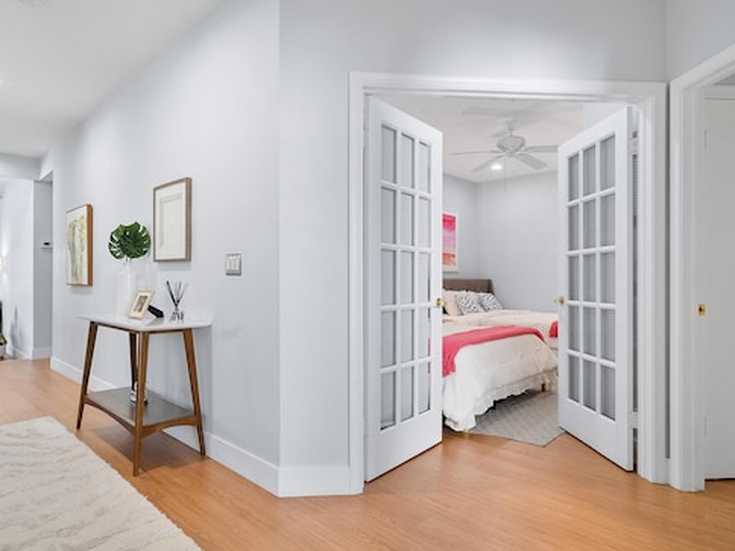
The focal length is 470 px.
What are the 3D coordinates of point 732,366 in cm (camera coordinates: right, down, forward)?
(193, 48, 245)

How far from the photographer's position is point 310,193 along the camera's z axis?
230 cm

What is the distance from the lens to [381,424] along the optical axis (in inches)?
102

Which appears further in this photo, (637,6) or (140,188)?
(140,188)

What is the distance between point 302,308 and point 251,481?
959 mm

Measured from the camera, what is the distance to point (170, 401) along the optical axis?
124 inches

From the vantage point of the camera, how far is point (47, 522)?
78.9 inches

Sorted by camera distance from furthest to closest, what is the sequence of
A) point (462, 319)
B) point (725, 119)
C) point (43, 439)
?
1. point (462, 319)
2. point (43, 439)
3. point (725, 119)

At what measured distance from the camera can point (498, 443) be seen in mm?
3027

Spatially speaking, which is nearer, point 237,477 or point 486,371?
point 237,477

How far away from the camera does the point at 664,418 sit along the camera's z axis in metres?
2.40

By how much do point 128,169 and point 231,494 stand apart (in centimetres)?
267

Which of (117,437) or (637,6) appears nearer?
(637,6)

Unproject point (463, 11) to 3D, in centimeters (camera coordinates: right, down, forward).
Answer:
(48, -130, 235)

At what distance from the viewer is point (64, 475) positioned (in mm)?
2479

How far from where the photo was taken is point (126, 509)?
2124 millimetres

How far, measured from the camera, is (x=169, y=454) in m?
2.82

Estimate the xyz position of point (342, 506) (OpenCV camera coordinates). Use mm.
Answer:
(-115, 1066, 2161)

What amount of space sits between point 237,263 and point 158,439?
142cm

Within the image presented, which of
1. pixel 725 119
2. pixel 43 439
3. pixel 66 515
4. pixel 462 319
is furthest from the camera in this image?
pixel 462 319

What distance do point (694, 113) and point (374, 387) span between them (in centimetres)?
210

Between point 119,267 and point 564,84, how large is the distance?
3434 mm

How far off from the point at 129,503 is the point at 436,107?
12.3 ft
